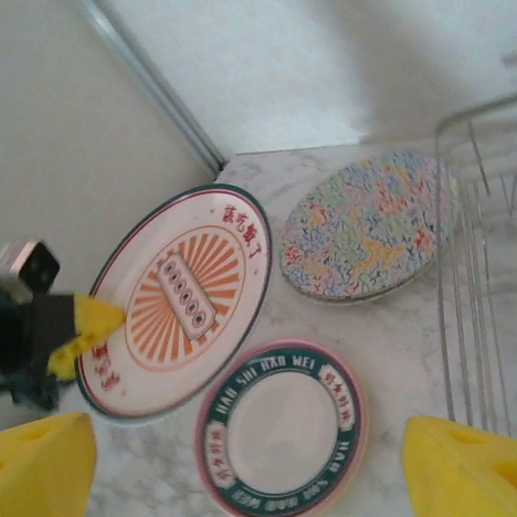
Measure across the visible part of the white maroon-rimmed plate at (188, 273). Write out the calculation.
Actual size ≈ 17.4 cm
Edge pixels: (100, 413), (247, 193)
Size in the image = sqrt((247 - 100)^2 + (413 - 193)^2) = 265 px
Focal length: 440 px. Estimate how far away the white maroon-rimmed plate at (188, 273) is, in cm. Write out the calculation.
Distance from the camera = focal length * actual size / size in the image = 440 * 17.4 / 265 = 28.9 cm
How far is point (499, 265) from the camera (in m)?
0.47
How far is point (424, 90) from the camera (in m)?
0.59
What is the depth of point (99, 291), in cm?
35.7
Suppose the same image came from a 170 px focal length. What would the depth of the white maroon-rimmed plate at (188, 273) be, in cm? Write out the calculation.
Distance from the camera = focal length * actual size / size in the image = 170 * 17.4 / 265 = 11.2 cm
